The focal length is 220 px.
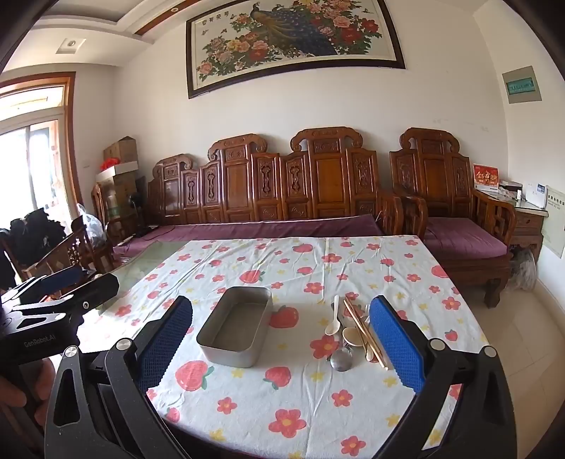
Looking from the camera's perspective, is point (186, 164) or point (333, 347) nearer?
point (333, 347)

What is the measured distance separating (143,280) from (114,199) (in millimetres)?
1485

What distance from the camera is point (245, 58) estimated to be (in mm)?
1294

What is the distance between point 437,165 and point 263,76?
4.799 feet

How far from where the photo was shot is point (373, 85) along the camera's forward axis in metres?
1.194

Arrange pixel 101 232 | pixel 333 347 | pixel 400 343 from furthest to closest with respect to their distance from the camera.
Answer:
pixel 101 232
pixel 333 347
pixel 400 343

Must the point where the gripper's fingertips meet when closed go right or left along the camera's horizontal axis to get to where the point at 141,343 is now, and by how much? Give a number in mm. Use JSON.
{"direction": "left", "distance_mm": 60}

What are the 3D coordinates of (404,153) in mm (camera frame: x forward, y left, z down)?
(1283, -871, -602)

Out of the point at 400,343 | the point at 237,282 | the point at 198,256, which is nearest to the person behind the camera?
the point at 400,343

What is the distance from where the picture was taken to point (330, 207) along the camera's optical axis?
1.488m

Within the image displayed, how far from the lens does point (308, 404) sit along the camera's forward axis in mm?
280

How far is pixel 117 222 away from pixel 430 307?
2.191 metres

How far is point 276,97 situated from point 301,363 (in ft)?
5.494

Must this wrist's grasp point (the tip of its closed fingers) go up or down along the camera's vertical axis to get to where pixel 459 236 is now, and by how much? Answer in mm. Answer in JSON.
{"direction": "up", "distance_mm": 49}

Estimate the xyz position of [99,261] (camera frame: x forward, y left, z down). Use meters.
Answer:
(1.449, 1.643, 0.212)

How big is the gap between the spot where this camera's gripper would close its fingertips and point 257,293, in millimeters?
434

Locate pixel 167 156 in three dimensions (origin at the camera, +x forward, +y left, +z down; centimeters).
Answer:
(180.3, 110.4, -79.0)

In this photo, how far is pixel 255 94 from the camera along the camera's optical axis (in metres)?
1.432

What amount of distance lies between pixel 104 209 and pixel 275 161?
1.650 metres

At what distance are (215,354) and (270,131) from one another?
5.109 ft

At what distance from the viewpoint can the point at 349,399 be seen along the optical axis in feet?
0.902

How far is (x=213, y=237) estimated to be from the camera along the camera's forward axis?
1.403 m

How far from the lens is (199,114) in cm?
158.4

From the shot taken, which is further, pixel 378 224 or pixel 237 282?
pixel 378 224

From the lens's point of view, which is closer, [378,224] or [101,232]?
[378,224]

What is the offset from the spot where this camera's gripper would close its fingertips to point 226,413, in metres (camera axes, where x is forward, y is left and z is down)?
(0.140, 0.093, 0.259)

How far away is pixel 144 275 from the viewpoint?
29.99 inches
